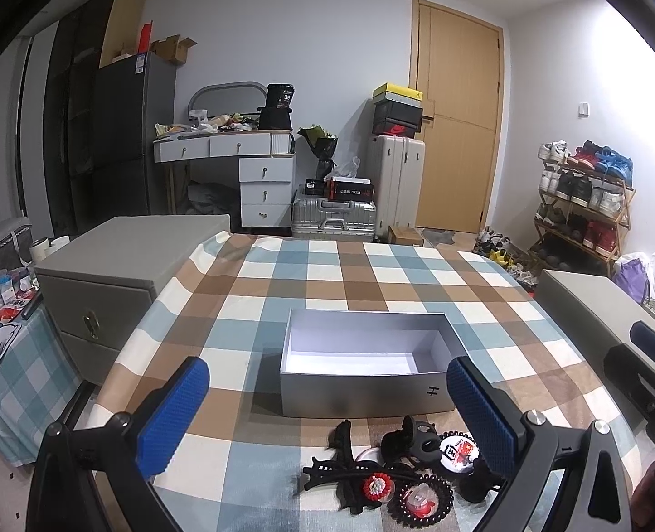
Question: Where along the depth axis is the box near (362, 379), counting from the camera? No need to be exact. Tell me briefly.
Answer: Looking through the camera, the box near (362, 379) is about 22 cm away.

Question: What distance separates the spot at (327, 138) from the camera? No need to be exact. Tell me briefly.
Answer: Looking through the camera, the spot at (327, 138) is about 176 cm away.

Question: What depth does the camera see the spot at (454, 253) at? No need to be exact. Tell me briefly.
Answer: The range from the camera to the spot at (454, 253) is 67 cm.

